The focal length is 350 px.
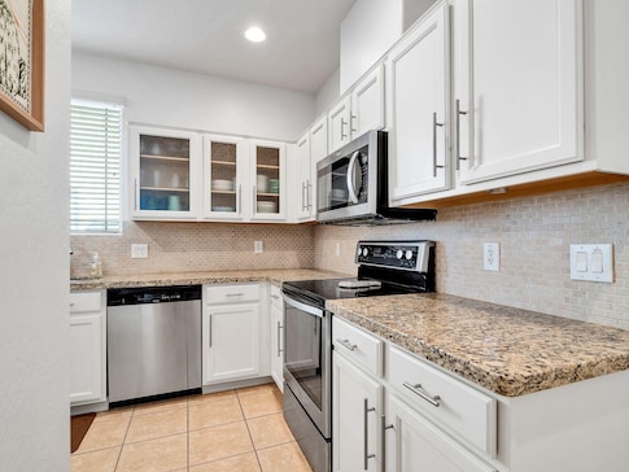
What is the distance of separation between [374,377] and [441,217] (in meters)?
0.92

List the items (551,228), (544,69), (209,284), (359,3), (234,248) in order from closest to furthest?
(544,69) < (551,228) < (359,3) < (209,284) < (234,248)

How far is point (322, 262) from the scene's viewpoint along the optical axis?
335cm

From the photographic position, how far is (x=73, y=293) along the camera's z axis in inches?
93.0

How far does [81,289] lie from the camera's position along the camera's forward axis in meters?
2.38

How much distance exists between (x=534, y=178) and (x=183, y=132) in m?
2.63

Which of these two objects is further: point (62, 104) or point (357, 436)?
point (357, 436)

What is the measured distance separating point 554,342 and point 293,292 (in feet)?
4.41

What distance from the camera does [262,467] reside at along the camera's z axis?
1.79 metres

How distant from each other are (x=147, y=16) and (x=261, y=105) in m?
1.15

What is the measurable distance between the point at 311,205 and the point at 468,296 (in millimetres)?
1496

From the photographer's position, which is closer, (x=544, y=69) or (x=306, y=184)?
(x=544, y=69)

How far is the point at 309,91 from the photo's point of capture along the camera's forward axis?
11.5 feet

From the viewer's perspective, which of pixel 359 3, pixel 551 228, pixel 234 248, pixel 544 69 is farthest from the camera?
pixel 234 248

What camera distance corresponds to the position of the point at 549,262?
3.93 ft

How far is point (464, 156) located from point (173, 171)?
2.42 m

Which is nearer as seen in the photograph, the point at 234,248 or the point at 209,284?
the point at 209,284

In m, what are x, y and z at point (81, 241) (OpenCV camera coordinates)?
(-1.82, 0.05, 2.83)

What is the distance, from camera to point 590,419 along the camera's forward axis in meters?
0.77

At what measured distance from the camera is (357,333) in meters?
1.31

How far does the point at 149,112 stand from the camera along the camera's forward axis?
9.92ft

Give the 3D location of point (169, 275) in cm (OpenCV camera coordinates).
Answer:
(-113, 31, 280)

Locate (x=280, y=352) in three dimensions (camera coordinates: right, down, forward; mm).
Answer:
(-236, 834, 2500)
